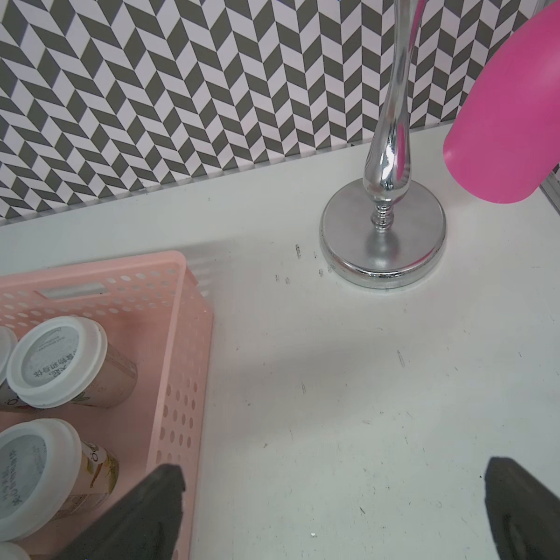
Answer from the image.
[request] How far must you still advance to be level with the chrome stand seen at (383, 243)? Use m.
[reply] 0.271 meters or so.
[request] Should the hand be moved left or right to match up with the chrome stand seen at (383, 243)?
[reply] It's right for the chrome stand seen at (383, 243).
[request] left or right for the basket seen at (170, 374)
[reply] Should be left.
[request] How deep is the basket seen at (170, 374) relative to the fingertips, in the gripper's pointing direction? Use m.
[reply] 0.128 meters in the pointing direction.
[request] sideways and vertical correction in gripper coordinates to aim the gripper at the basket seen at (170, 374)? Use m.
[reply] You'd move 0.112 meters to the left and 0.074 meters down.
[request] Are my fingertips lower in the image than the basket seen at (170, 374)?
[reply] Yes.
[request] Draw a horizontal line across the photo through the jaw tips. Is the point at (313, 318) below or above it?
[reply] In the photo, the point at (313, 318) is above the jaw tips.
